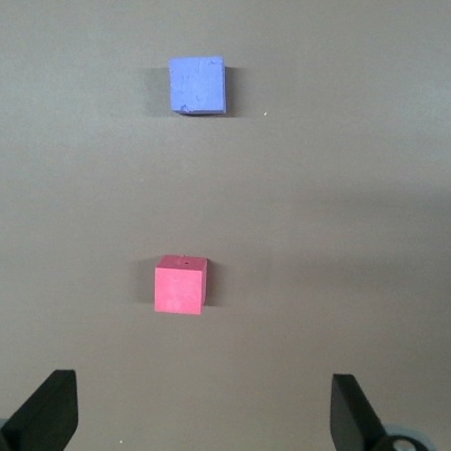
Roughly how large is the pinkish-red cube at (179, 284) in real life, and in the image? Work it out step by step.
Real span ≈ 7.6 cm
Endpoints: (178, 313), (182, 256)
Span in the image = √((182 − 178)² + (313 − 256)²) = 57 px
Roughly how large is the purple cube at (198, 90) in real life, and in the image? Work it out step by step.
Real span ≈ 6.4 cm
Endpoints: (197, 57), (199, 115)
Span in the image = √((199 − 197)² + (115 − 57)²) = 58 px
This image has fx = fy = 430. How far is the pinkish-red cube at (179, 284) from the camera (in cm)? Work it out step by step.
Distance = focal length × real span ÷ span in the image = 430 × 7.6 ÷ 57 = 57.3 cm
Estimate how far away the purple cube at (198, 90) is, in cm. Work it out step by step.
Distance = focal length × real span ÷ span in the image = 430 × 6.4 ÷ 58 = 47.4 cm
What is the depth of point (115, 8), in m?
0.534
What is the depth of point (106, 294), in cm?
61.2
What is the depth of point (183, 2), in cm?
52.9
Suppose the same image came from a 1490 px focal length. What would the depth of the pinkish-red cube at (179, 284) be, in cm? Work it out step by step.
Distance = focal length × real span ÷ span in the image = 1490 × 7.6 ÷ 57 = 198.7 cm
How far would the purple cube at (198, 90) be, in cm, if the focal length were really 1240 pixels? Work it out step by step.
Distance = focal length × real span ÷ span in the image = 1240 × 6.4 ÷ 58 = 136.8 cm
